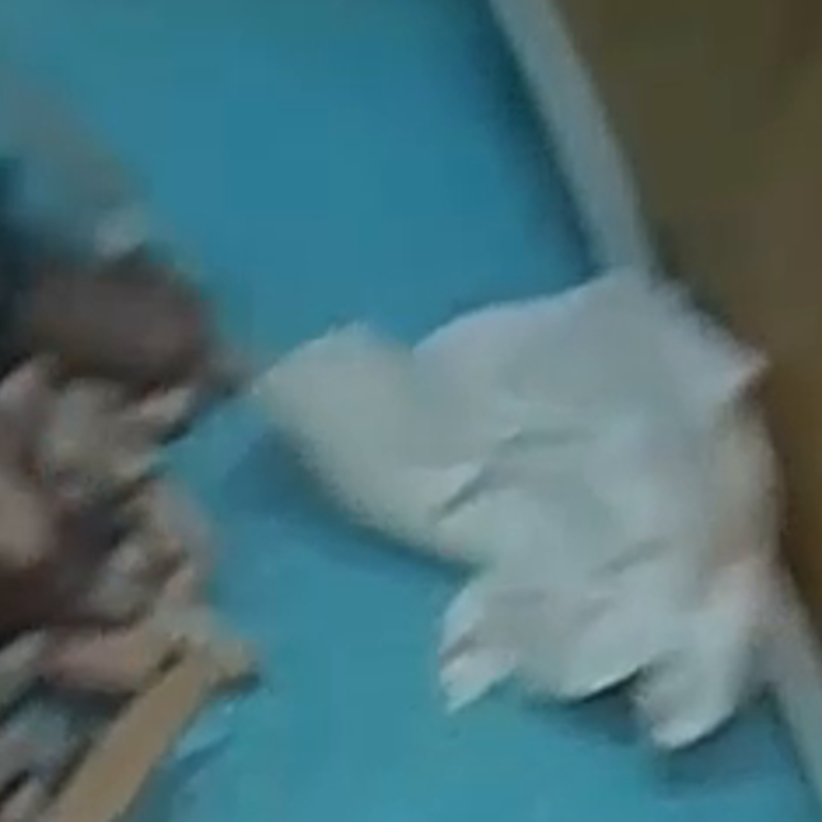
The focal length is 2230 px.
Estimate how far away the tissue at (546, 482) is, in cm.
35.3
